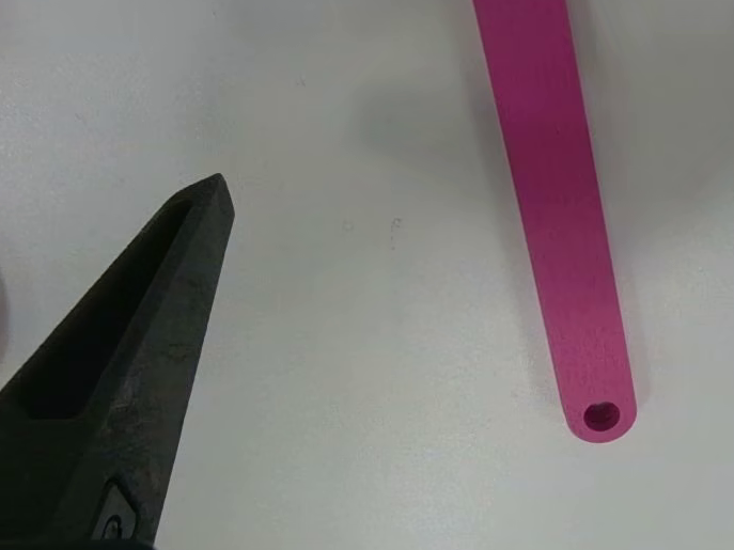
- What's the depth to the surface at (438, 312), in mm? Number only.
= 169
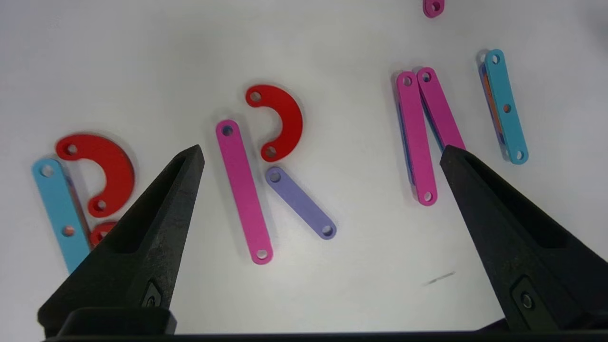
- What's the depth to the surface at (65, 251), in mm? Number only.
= 246
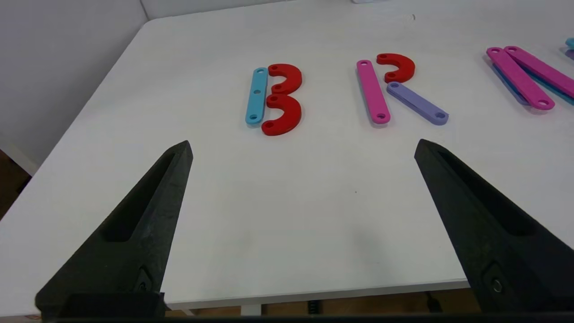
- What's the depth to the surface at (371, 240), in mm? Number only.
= 227
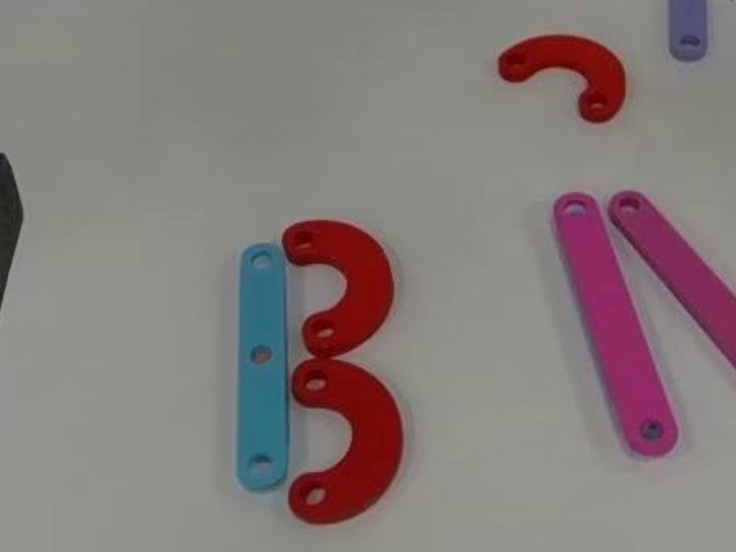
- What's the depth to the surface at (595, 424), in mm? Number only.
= 406
